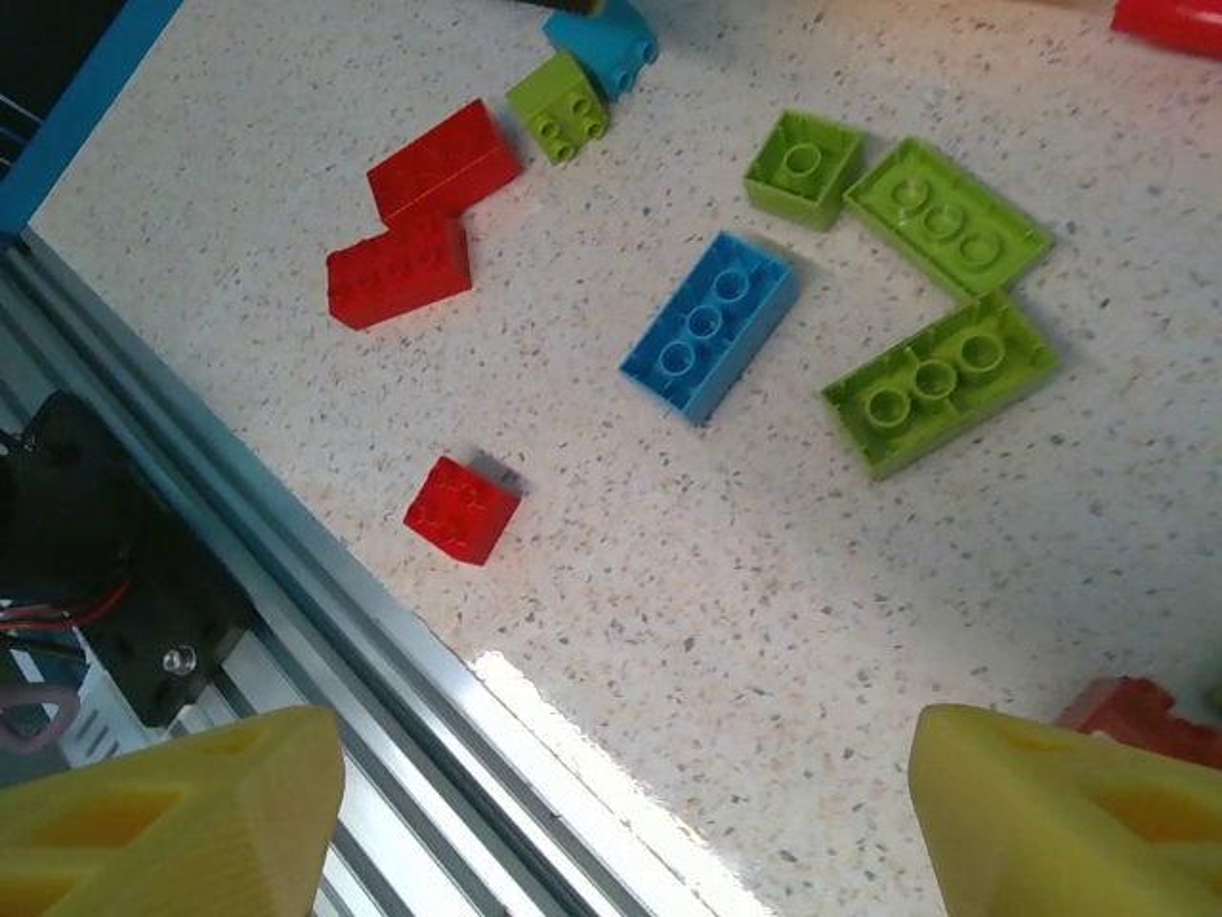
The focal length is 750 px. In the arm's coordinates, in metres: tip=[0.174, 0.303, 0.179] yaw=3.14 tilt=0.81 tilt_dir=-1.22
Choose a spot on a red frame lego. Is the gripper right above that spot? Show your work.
Red frame lego: at (461, 511)
Where the gripper would land: (800, 709)
Gap right in the picture ≈ -0.118 m
Gap up in the picture ≈ 0.073 m
Picture right, in the arm's axes = (cos(yaw), sin(yaw)) = (cos(3.14), sin(3.14)) = (-1.000, 0.002)
Picture up, in the arm's axes = (-sin(yaw), cos(yaw)) = (-0.002, -1.000)
Move = gap right · picture right + gap up · picture up = -0.118 · (-1.000, 0.002) + 0.073 · (-0.002, -1.000) = (0.118, -0.073) m
Goal = tip + move = (0.174, 0.303) + (0.118, -0.073) = (0.292, 0.230) m
Length of the move = √(0.118² + (-0.073)²) = 0.139 m
Lined up (within 0.02 m)? 0.139 ≥ 0.02, so no
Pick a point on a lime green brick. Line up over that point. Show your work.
Lime green brick: at (558, 106)
Where the gripper would land: (800, 709)
Gap right in the picture ≈ -0.074 m
Gap up in the picture ≈ 0.237 m
Picture right, in the arm's axes = (cos(yaw), sin(yaw)) = (cos(3.14), sin(3.14)) = (-1.000, 0.002)
Picture up, in the arm's axes = (-sin(yaw), cos(yaw)) = (-0.002, -1.000)
Move = gap right · picture right + gap up · picture up = -0.074 · (-1.000, 0.002) + 0.237 · (-0.002, -1.000) = (0.074, -0.237) m
Goal = tip + move = (0.174, 0.303) + (0.074, -0.237) = (0.248, 0.066) m
Length of the move = √(0.074² + (-0.237)²) = 0.248 m
Lined up before the move (within 0.02 m)? 0.248 ≥ 0.02, so no
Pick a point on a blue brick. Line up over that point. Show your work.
Blue brick: at (739, 291)
Where the gripper would land: (800, 709)
Gap right in the picture ≈ -0.008 m
Gap up in the picture ≈ 0.147 m
Picture right, in the arm's axes = (cos(yaw), sin(yaw)) = (cos(3.14), sin(3.14)) = (-1.000, 0.002)
Picture up, in the arm's axes = (-sin(yaw), cos(yaw)) = (-0.002, -1.000)
Move = gap right · picture right + gap up · picture up = -0.008 · (-1.000, 0.002) + 0.147 · (-0.002, -1.000) = (0.008, -0.147) m
Goal = tip + move = (0.174, 0.303) + (0.008, -0.147) = (0.182, 0.156) m
Length of the move = √(0.008² + (-0.147)²) = 0.147 m
Lined up before the move (within 0.02 m)? 0.147 ≥ 0.02, so no
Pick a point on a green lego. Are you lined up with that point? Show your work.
Green lego: at (961, 371)
Where the gripper would land: (800, 709)
Gap right in the picture ≈ 0.061 m
Gap up in the picture ≈ 0.102 m
Picture right, in the arm's axes = (cos(yaw), sin(yaw)) = (cos(3.14), sin(3.14)) = (-1.000, 0.002)
Picture up, in the arm's axes = (-sin(yaw), cos(yaw)) = (-0.002, -1.000)
Move = gap right · picture right + gap up · picture up = 0.061 · (-1.000, 0.002) + 0.102 · (-0.002, -1.000) = (-0.061, -0.102) m
Goal = tip + move = (0.174, 0.303) + (-0.061, -0.102) = (0.113, 0.201) m
Length of the move = √((-0.061)² + (-0.102)²) = 0.119 m
Lined up (within 0.02 m)? 0.119 ≥ 0.02, so no
